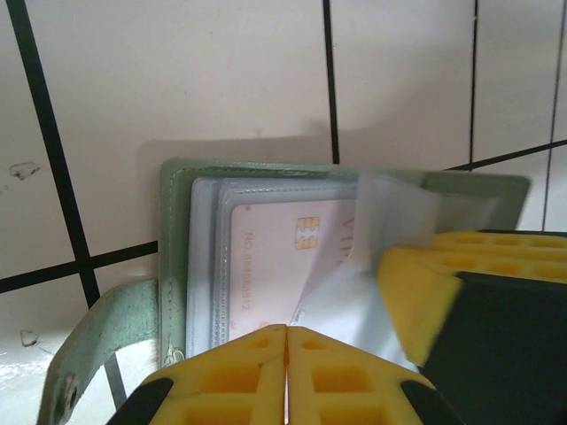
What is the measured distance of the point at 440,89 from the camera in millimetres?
176

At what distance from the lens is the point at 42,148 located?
0.095 m

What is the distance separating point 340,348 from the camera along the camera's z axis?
0.076m

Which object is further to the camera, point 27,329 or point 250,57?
point 250,57

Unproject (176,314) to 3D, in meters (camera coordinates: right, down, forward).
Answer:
(-0.035, 0.034, 0.118)

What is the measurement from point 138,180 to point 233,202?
30 mm

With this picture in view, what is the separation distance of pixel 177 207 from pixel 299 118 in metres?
0.058

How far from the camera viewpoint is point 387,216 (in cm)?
14.0

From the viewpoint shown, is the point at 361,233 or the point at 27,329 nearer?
the point at 27,329

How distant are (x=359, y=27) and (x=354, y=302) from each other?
11.4 cm

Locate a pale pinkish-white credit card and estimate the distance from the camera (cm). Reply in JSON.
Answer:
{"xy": [283, 257], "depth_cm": 12.9}

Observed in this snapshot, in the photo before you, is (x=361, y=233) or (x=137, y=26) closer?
(x=137, y=26)

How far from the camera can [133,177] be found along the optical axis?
0.108 m

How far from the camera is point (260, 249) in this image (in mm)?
124

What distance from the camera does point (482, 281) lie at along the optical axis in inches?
3.63

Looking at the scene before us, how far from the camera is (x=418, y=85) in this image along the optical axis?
167 mm

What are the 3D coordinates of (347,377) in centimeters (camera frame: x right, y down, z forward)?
(1.3, 3.3, 7.1)

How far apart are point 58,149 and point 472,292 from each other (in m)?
0.120
